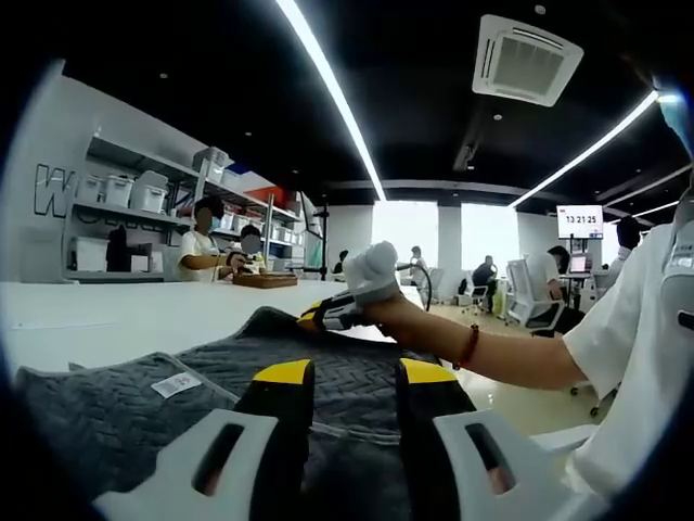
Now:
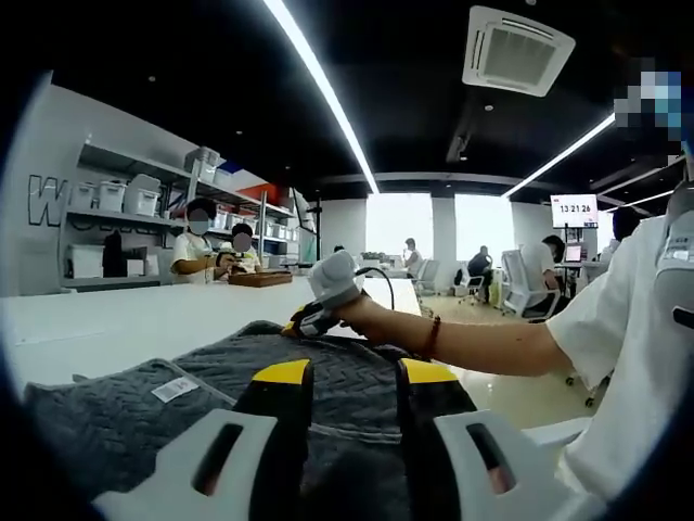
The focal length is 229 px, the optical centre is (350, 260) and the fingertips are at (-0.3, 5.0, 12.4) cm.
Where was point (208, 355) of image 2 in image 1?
[212, 352]
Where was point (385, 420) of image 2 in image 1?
[395, 422]
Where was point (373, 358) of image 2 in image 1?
[383, 361]
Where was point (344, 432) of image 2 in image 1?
[355, 434]
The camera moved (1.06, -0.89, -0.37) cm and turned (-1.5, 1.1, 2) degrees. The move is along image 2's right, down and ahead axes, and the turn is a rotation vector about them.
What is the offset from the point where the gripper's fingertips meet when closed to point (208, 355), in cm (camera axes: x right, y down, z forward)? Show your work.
Match in image 1: (212, 352)
Lens distortion: too large to triangulate
Estimated depth: about 26.7 cm
Right of the camera: about -20.8 cm
Down from the camera: about 13.9 cm
From the fingertips = (right, down, depth) - fingertips = (-20.8, 13.9, 26.7) - (-0.3, 5.0, 12.4) = (-20.5, 8.9, 14.3) cm
Between the fingers? no
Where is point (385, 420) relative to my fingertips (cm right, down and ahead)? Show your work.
Match in image 1: (395, 422)
Lens distortion: too large to triangulate
Estimated depth: about 16.6 cm
Right of the camera: about 3.1 cm
Down from the camera: about 14.3 cm
From the fingertips = (right, down, depth) - fingertips = (3.1, 14.3, 16.6) - (-0.3, 5.0, 12.4) = (3.4, 9.3, 4.2) cm
Between the fingers? no
